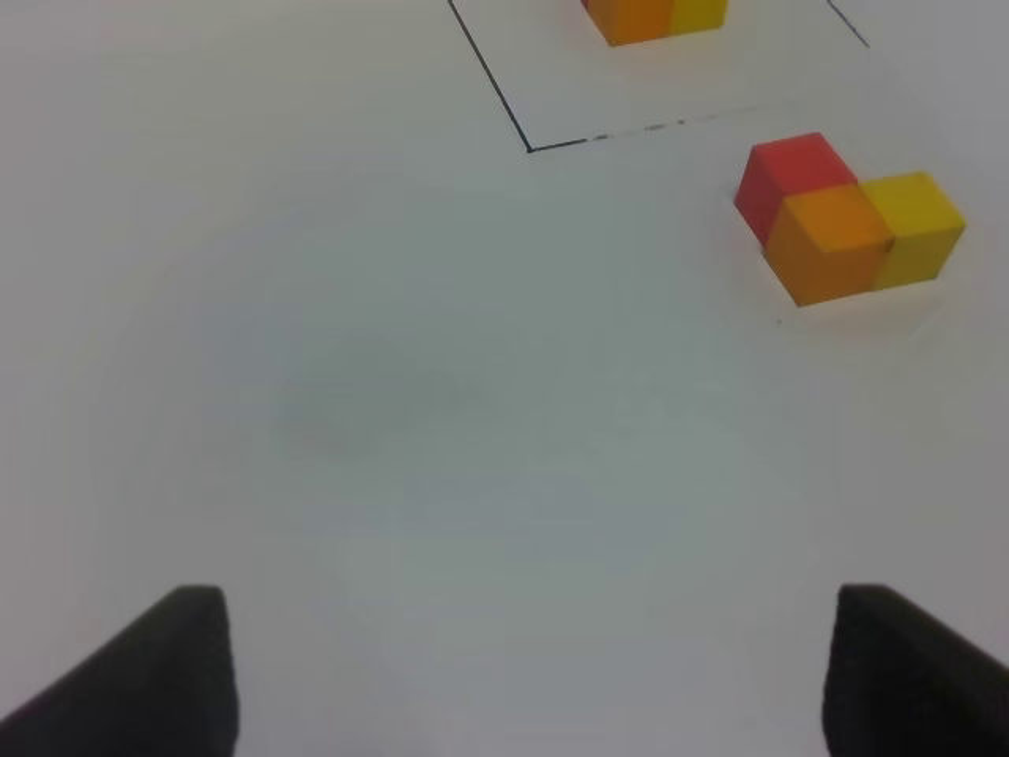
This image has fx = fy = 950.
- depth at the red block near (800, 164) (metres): 0.478
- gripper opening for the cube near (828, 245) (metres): 0.059
